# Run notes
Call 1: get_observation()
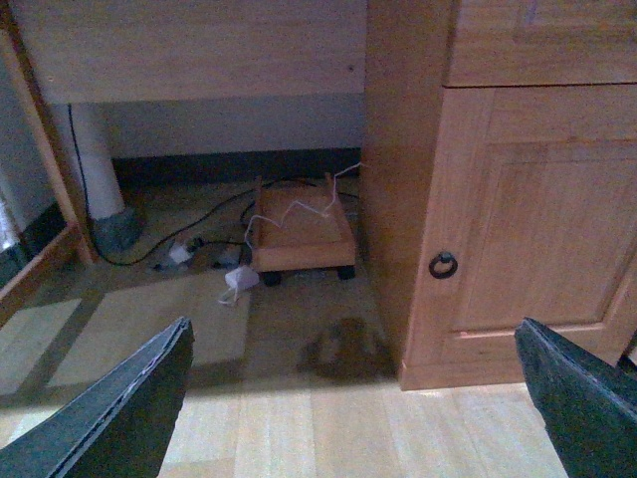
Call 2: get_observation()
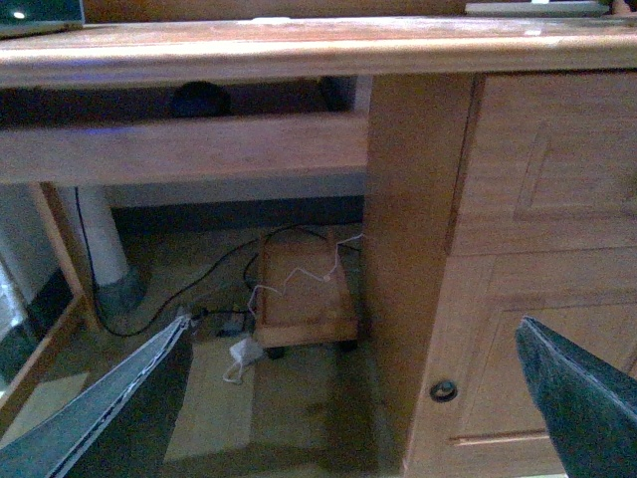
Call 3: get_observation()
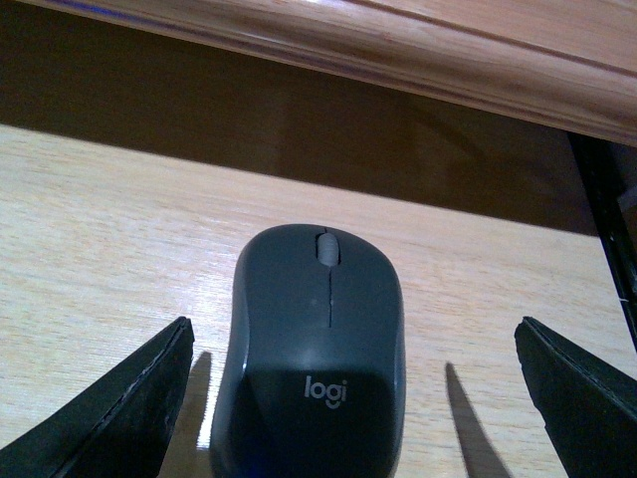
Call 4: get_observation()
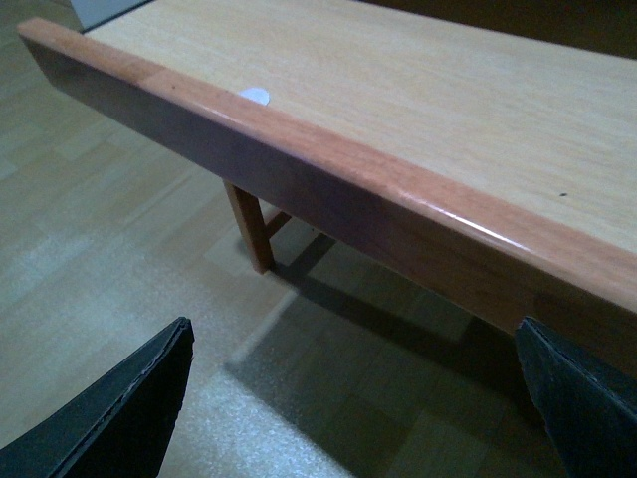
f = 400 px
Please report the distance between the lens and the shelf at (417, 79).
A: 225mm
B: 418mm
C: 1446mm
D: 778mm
A
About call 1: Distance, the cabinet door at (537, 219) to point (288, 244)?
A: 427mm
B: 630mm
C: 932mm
B
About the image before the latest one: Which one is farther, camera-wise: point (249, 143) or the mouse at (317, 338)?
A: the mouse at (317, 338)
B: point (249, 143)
B
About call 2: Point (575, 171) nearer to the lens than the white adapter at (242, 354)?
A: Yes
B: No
A
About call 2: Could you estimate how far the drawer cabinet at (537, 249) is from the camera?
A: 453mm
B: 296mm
A
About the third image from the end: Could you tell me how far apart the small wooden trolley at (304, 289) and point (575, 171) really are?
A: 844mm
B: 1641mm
A
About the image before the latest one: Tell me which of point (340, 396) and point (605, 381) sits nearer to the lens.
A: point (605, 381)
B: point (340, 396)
A
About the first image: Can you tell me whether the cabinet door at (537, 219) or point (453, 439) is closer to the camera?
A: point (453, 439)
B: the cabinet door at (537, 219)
B
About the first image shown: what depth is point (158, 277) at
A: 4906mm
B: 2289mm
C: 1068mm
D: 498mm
C
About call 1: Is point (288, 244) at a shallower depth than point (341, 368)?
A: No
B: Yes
A
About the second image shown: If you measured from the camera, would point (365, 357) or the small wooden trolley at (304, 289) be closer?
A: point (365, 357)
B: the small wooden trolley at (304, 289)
A
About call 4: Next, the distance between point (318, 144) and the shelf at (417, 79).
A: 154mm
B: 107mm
B
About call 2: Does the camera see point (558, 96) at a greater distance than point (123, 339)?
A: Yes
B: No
B
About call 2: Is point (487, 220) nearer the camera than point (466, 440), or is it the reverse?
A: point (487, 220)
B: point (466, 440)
A
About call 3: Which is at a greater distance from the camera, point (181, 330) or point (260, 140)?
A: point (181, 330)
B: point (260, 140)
B
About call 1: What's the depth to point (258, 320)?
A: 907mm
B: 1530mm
A
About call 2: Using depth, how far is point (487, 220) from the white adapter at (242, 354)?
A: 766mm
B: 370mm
A
